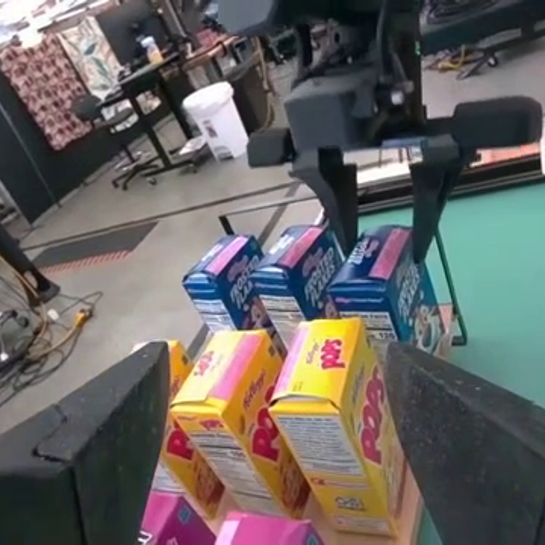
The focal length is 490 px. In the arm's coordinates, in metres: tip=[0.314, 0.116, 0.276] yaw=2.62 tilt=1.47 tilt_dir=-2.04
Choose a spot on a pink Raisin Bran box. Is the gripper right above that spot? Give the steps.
Pink Raisin Bran box: at (167, 520)
Going straight down, the gripper lands: below the picture
Gap right in the picture ≈ -0.099 m
Gap up in the picture ≈ 0.069 m
Picture right, in the arm's axes = (cos(yaw), sin(yaw)) = (cos(2.62), sin(2.62)) = (-0.867, 0.498)
Picture up, in the arm's axes = (-sin(yaw), cos(yaw)) = (-0.498, -0.867)
Move = gap right · picture right + gap up · picture up = -0.099 · (-0.867, 0.498) + 0.069 · (-0.498, -0.867) = (0.051, -0.109) m
Target = tip + move = (0.314, 0.116) + (0.051, -0.109) = (0.365, 0.007) m
Distance to move = √(0.051² + (-0.109)²) = 0.120 m
Lined up (within 0.02 m)? 0.120 ≥ 0.02, so no
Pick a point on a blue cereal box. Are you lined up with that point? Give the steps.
Blue cereal box: at (298, 265)
Going straight down, the gripper lands: below the picture
Gap right in the picture ≈ -0.005 m
Gap up in the picture ≈ 0.256 m
Picture right, in the arm's axes = (cos(yaw), sin(yaw)) = (cos(2.62), sin(2.62)) = (-0.867, 0.498)
Picture up, in the arm's axes = (-sin(yaw), cos(yaw)) = (-0.498, -0.867)
Move = gap right · picture right + gap up · picture up = -0.005 · (-0.867, 0.498) + 0.256 · (-0.498, -0.867) = (-0.123, -0.224) m
Target = tip + move = (0.314, 0.116) + (-0.123, -0.224) = (0.191, -0.108) m
Distance to move = √((-0.123)² + (-0.224)²) = 0.256 m
Lined up (within 0.02 m)? 0.256 ≥ 0.02, so no
